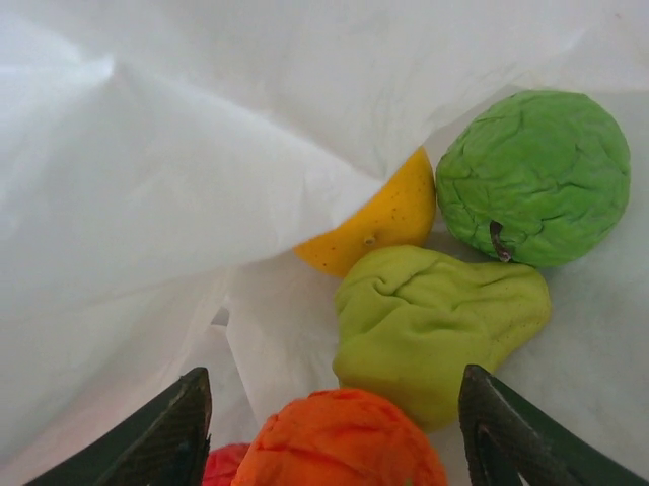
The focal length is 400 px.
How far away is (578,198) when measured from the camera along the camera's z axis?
0.432 feet

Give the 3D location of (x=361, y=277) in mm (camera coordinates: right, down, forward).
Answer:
(12, 13, 146)

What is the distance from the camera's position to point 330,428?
10.9cm

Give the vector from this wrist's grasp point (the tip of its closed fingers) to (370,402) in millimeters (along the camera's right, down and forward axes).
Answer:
(11, 13, 24)

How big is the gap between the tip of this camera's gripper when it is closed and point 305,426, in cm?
2.3

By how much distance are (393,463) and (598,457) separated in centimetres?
6.1

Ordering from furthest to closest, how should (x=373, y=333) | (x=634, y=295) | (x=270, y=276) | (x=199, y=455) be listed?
(x=270, y=276) > (x=634, y=295) > (x=373, y=333) > (x=199, y=455)

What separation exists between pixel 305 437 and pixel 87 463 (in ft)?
0.20

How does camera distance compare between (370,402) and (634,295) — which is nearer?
(370,402)

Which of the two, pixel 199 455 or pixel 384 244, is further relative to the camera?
pixel 384 244

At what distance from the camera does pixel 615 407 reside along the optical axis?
0.455ft

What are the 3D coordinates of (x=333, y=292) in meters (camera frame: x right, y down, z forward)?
(0.003, 0.026, 0.216)

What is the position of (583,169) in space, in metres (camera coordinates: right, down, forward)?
(0.084, -0.024, 0.130)

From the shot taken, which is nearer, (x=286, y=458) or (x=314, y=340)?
(x=286, y=458)

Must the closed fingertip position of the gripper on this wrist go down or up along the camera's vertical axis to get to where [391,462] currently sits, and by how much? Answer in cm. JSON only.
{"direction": "down", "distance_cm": 2.4}

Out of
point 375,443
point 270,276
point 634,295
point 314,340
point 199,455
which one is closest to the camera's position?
point 199,455

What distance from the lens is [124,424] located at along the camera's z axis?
66 mm

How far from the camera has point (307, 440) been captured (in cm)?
10.6

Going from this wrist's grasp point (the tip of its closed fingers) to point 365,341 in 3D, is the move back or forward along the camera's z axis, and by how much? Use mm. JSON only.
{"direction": "forward", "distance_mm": 36}

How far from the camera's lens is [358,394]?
0.399 feet

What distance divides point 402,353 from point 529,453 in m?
0.06

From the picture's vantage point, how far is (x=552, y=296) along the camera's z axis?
0.17 m

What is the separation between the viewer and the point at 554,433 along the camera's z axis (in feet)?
0.20

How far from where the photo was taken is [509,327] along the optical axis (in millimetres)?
139

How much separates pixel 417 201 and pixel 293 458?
0.11 metres

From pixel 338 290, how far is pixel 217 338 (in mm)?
111

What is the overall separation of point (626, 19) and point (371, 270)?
232 mm
